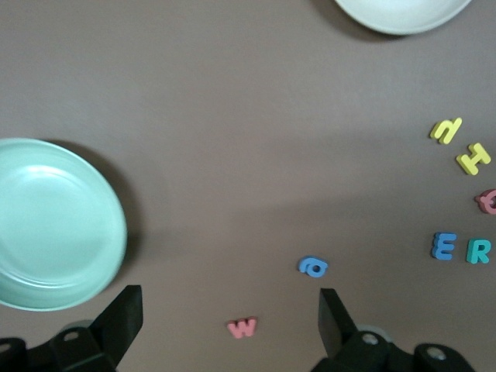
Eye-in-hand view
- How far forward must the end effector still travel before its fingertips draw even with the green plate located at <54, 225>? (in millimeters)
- 187 mm.
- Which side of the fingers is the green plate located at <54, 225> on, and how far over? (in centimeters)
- Left: 22.1 cm.
